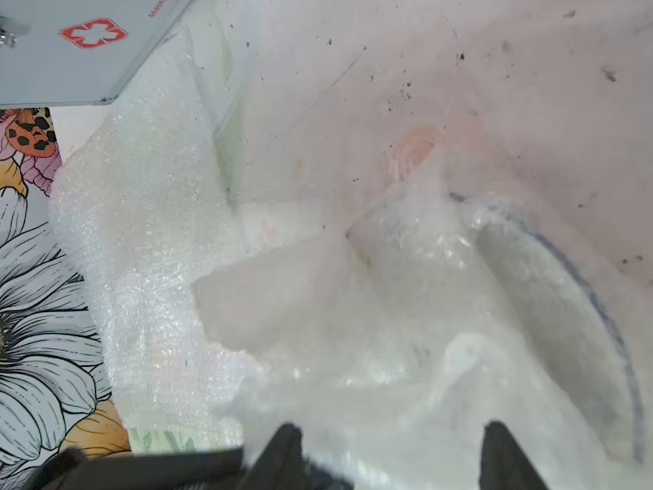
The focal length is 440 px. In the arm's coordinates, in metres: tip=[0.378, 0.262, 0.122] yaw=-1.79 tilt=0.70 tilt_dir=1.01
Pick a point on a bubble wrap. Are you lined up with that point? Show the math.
Bubble wrap: at (143, 222)
Where the gripper would land if lowered straight down: (561, 270)
Error right in the image ≈ -0.372 m
Error up in the image ≈ -0.055 m, after correcting for the viewing angle (in raw pixels, the point is above the landing spot)
Image right, in the arm's axes = (cos(yaw), sin(yaw)) = (cos(-1.79), sin(-1.79)) = (-0.217, -0.976)
Image up, in the arm's axes = (-sin(yaw), cos(yaw)) = (0.976, -0.217)
Move = error right × image right + error up × image up = -0.372 × (-0.217, -0.976) + (-0.055) × (0.976, -0.217) = (0.027, 0.375) m
Goal = tip + move = (0.378, 0.262) + (0.027, 0.375) = (0.405, 0.637) m
Length of the move = √(0.027² + 0.375²) = 0.376 m
Lined up (within 0.02 m)? 0.376 ≥ 0.02, so no
